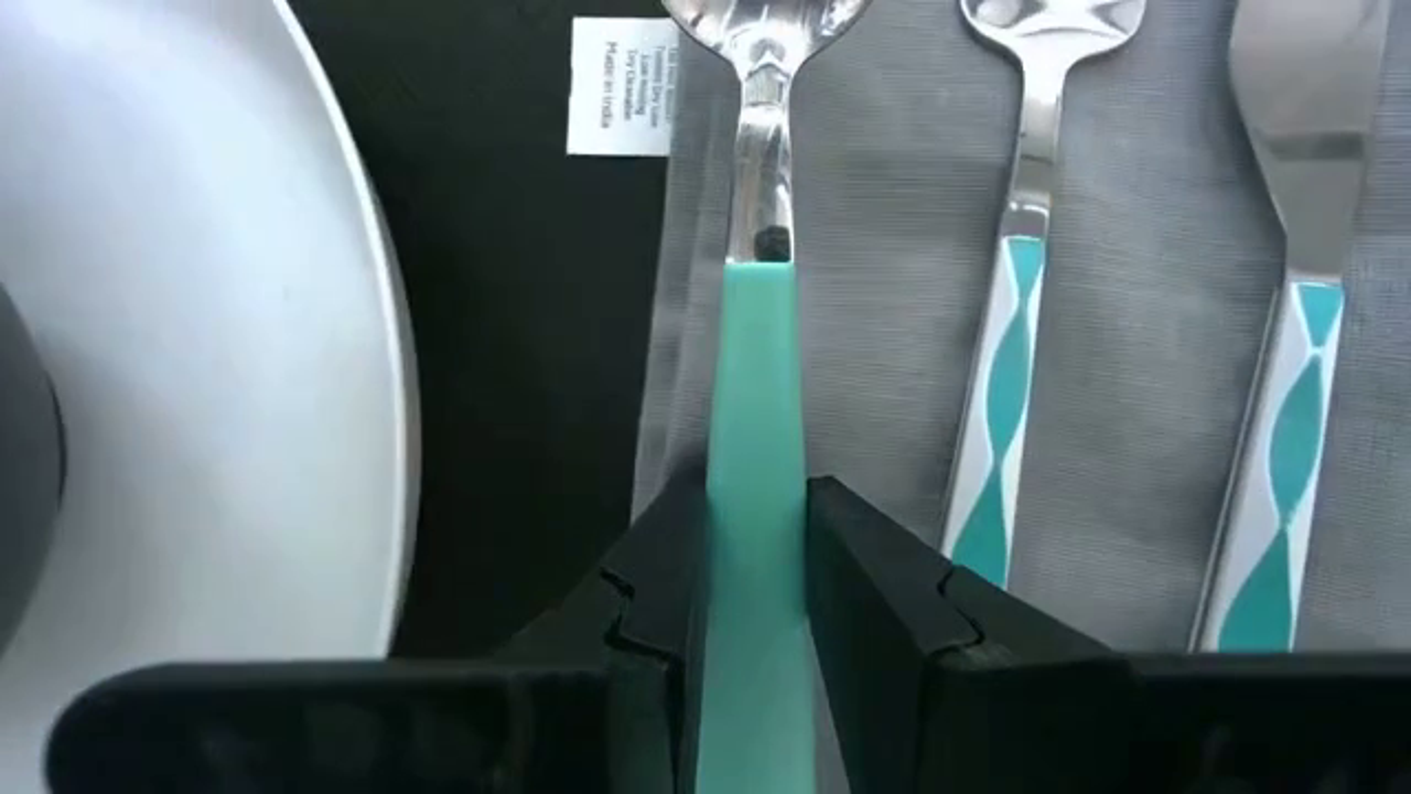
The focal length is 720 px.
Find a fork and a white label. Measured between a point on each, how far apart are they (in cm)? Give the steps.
Fork: pixel (1015, 331), depth ≈ 11.2 cm
White label: pixel (618, 89), depth ≈ 13.1 cm
Difference across the image ≈ 7.9 cm
Depth difference = 13.1 - 11.2 = 1.9 cm
Straight-line distance = √(difference across the image² + depth difference²) = √(7.9² + 1.9²) = 8.1 cm
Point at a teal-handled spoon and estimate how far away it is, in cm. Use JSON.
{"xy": [750, 221], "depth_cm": 10.1}
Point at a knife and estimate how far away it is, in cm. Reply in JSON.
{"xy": [1293, 331], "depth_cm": 10.5}
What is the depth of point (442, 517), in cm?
13.9
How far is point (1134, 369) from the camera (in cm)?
11.2
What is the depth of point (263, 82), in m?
0.13
